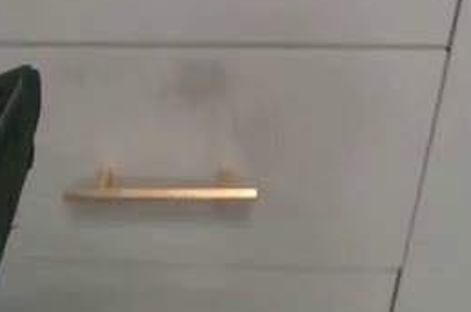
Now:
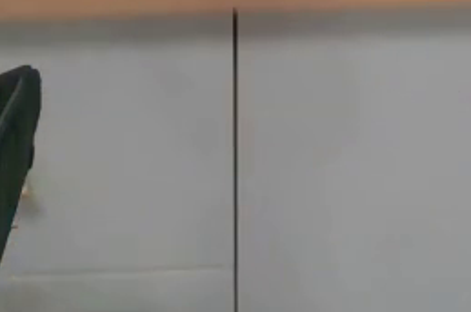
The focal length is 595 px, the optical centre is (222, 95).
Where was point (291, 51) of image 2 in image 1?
out of view
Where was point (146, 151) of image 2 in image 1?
out of view
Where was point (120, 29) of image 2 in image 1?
out of view
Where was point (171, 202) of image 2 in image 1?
out of view
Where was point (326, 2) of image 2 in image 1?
out of view
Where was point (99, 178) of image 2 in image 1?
out of view
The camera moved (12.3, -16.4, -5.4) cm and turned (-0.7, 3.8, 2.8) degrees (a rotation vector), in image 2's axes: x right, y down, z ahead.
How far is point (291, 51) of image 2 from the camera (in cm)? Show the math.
Match in image 1: out of view, so can't triangulate
Estimated depth ≈ 35.6 cm
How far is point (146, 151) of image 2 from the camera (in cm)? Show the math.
Match in image 1: out of view, so can't triangulate
Estimated depth ≈ 39.5 cm
